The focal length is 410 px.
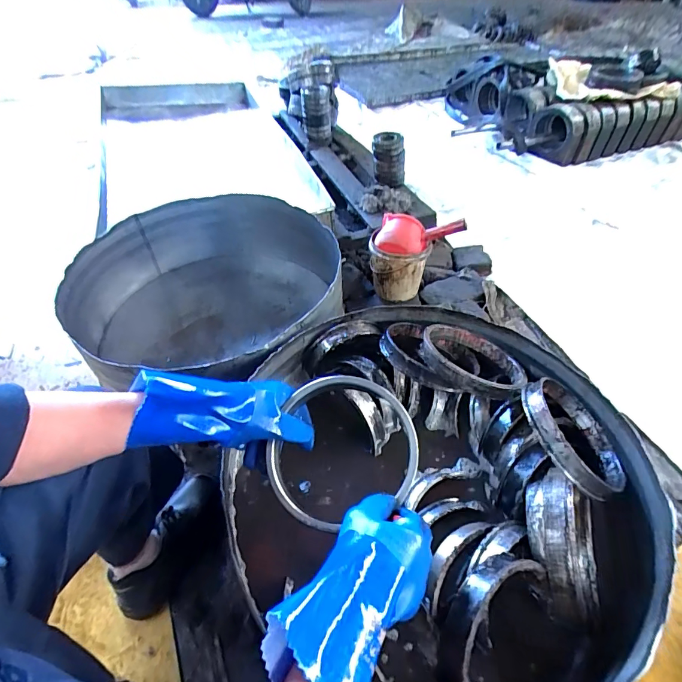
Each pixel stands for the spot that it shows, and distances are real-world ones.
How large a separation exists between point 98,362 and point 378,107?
2.182m

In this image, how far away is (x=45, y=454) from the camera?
399 mm

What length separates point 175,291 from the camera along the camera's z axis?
1.114 m

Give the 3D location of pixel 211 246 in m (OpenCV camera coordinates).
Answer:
(-0.353, -0.257, 1.120)

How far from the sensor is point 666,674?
69.7 cm

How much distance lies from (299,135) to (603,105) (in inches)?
52.23

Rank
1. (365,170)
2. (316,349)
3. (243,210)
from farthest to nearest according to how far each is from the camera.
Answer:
1. (365,170)
2. (243,210)
3. (316,349)

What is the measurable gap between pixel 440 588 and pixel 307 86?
1.838 metres

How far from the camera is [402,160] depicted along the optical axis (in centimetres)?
149.3

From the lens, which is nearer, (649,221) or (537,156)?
(649,221)

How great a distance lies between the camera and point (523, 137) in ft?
6.311

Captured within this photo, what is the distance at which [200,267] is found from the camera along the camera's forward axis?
1.141 meters

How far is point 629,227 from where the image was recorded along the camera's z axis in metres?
1.634

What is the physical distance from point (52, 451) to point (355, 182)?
4.843 ft

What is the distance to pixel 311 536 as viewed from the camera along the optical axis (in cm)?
67.6

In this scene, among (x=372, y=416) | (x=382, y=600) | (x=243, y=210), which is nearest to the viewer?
(x=382, y=600)

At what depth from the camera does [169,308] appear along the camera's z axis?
1102 millimetres

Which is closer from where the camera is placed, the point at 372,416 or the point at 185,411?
the point at 185,411

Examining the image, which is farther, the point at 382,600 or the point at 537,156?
the point at 537,156

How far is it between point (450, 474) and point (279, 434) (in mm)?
290

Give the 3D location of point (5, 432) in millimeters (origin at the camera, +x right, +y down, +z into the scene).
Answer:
(-307, 84, 377)

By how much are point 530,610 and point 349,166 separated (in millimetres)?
1603

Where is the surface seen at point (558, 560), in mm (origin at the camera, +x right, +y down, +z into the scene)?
(254, 257, 481)
